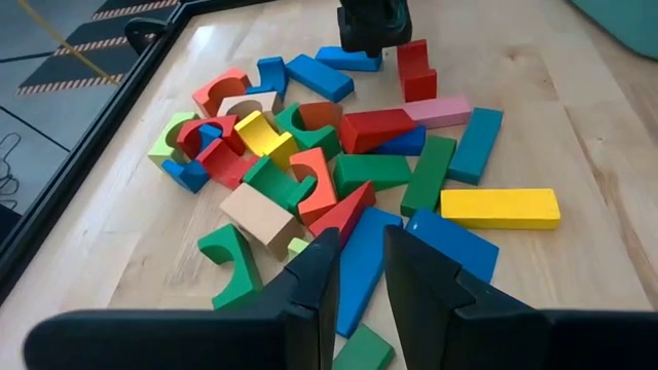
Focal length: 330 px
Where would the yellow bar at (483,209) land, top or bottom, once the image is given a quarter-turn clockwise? Bottom
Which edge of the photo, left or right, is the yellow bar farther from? Left
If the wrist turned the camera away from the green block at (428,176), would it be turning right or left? Left
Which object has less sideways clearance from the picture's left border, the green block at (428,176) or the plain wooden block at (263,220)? The plain wooden block
